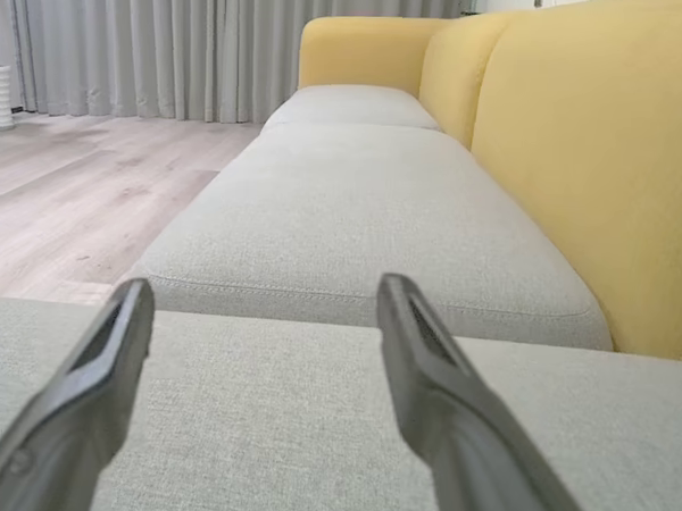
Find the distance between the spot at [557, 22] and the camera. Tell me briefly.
Roughly 1128 millimeters from the viewpoint.
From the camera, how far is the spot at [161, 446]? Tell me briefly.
Estimated at 300 millimeters.
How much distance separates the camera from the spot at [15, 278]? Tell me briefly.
About 1312 millimeters.
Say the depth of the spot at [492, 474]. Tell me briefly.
Around 74 millimeters.
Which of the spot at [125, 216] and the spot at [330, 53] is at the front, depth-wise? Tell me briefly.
That would be the spot at [125, 216].
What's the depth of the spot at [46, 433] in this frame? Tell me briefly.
75 millimeters or so.
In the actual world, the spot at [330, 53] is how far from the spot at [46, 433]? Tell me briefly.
Straight line: 2872 millimeters.
